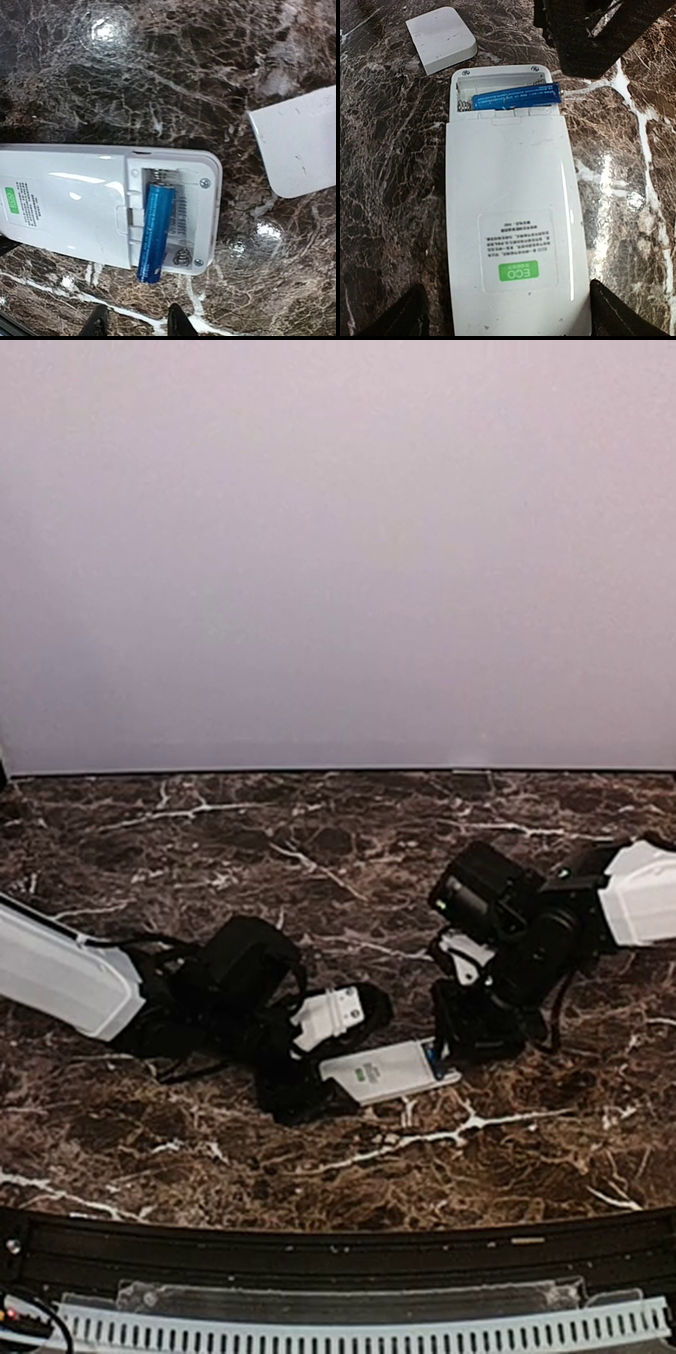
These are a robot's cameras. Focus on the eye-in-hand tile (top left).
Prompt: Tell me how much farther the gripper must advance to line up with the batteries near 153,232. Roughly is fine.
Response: 23 millimetres.

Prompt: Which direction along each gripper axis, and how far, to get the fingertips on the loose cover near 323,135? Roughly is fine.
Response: Right 64 millimetres, up 68 millimetres and forward 14 millimetres.

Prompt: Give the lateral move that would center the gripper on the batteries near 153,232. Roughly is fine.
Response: Right 6 millimetres.

